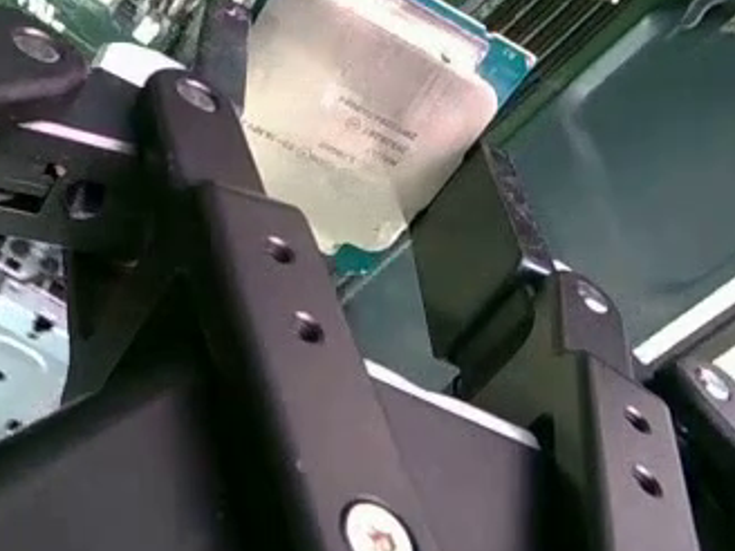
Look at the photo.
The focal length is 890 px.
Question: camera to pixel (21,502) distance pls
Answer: about 6.1 cm

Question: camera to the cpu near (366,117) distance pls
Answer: about 14.9 cm

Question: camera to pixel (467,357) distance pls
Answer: about 14.0 cm

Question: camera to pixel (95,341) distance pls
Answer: about 10.4 cm

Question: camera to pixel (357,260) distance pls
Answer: about 17.0 cm

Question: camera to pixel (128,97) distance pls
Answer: about 11.4 cm

